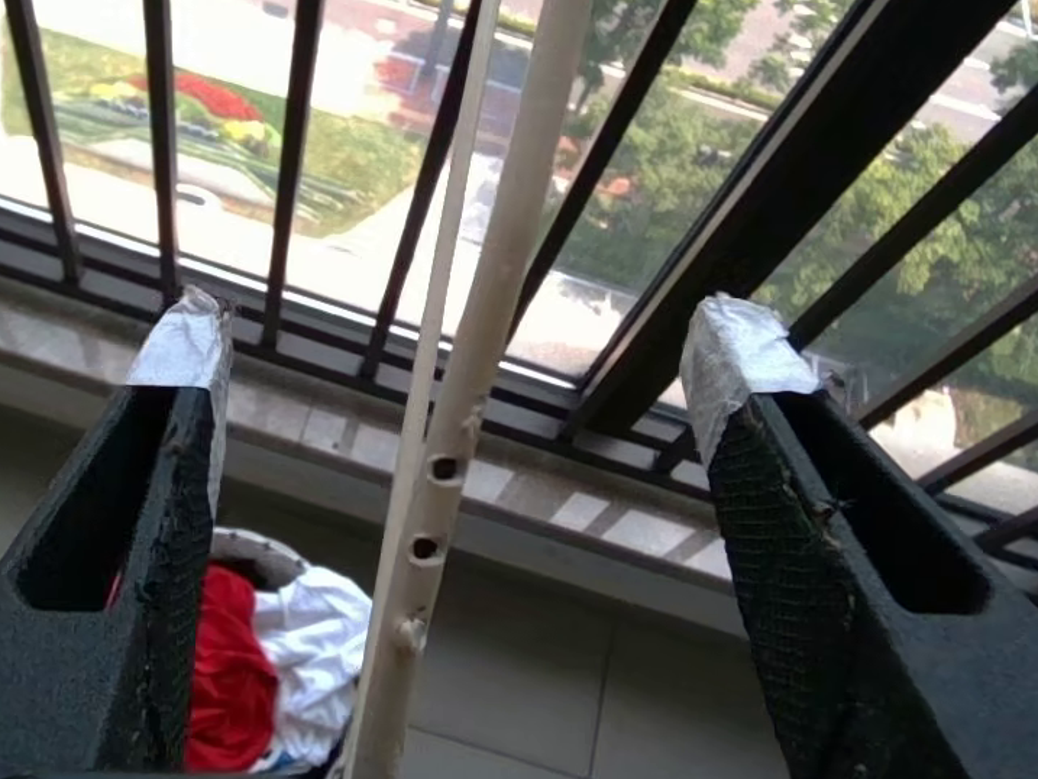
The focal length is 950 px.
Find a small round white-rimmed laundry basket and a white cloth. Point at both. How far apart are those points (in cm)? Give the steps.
Small round white-rimmed laundry basket: at (248, 553), depth ≈ 101.4 cm
White cloth: at (306, 614), depth ≈ 96.2 cm
Offset across the image ≈ 8.4 cm
Depth offset = 101.4 - 96.2 = 5.2 cm
Distance = √(offset across the image² + depth offset²) = √(8.4² + 5.2²) = 9.9 cm
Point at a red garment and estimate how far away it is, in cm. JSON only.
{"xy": [236, 679], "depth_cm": 91.2}
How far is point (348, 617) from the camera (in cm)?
96.0
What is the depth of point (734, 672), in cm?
134.4
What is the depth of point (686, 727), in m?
1.305
